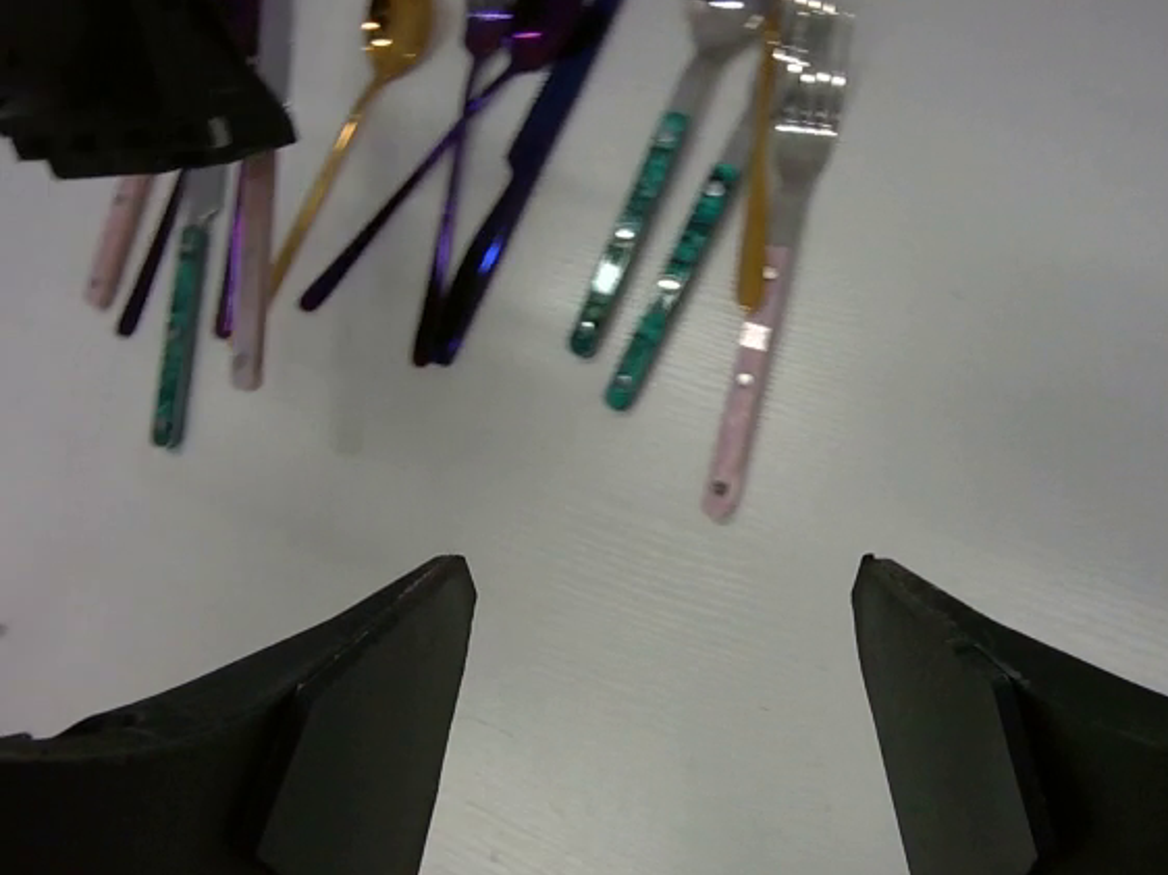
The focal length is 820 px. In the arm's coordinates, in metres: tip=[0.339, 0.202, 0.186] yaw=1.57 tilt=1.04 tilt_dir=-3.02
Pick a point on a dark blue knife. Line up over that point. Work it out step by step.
Dark blue knife: at (562, 90)
Where the gripper would land: (764, 591)
Offset right in the picture ~ -0.088 m
Offset up in the picture ~ 0.232 m
Picture right, in the arm's axes = (cos(yaw), sin(yaw)) = (cos(1.57), sin(1.57)) = (0.001, 1.000)
Picture up, in the arm's axes = (-sin(yaw), cos(yaw)) = (-1.000, 0.001)
Move = offset right * picture right + offset up * picture up = -0.088 * (0.001, 1.000) + 0.232 * (-1.000, 0.001) = (-0.232, -0.088) m
New position = tip + move = (0.339, 0.202) + (-0.232, -0.088) = (0.107, 0.114) m
Distance to move = sqrt((-0.232)**2 + (-0.088)**2) = 0.248 m
Lined up to begin with (within 0.02 m)? 0.248 >= 0.02, so no
